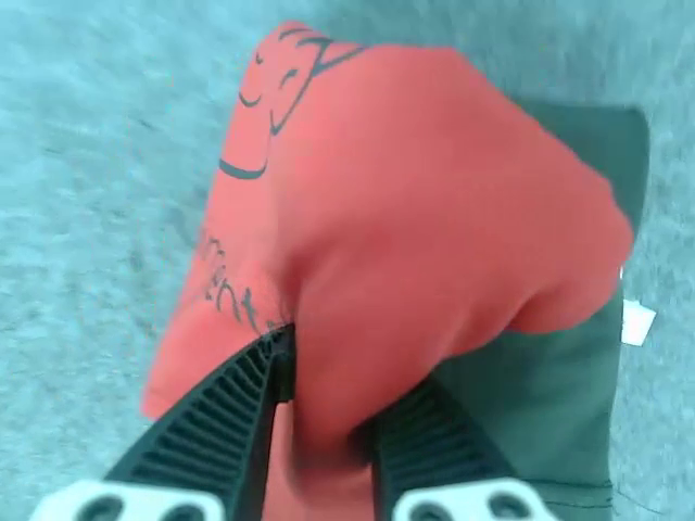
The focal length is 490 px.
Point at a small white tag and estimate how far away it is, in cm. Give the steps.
Location: (640, 321)
Opposite edges: (637, 346), (640, 304)
Apparent span = sqrt((640 - 637)^2 + (346 - 304)^2) = 42 px
True span: about 2.3 cm
Depth = focal length * true span / apparent span = 490 * 2.3 / 42 = 26.8 cm
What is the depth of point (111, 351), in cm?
26.0
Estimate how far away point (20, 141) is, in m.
0.251
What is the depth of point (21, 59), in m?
0.248
